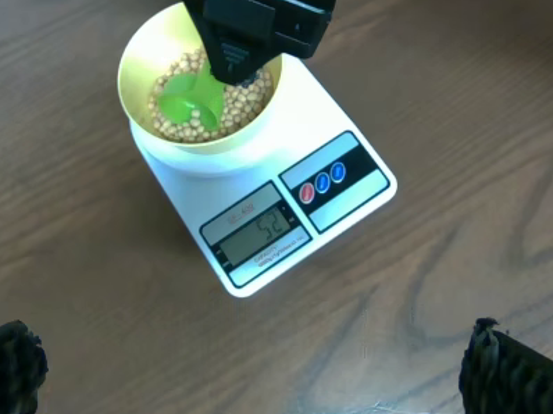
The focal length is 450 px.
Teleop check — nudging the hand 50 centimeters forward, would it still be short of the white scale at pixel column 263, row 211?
No.

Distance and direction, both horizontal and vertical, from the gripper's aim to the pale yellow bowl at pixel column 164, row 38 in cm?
Left: 7.0 centimeters, then up: 2.9 centimeters.

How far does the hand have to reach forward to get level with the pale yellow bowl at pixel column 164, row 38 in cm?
29.2 centimeters.

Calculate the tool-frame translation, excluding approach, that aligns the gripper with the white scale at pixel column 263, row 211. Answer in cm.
Right: 0.5 centimeters, then down: 8.8 centimeters.

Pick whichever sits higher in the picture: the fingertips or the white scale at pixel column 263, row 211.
The white scale at pixel column 263, row 211.

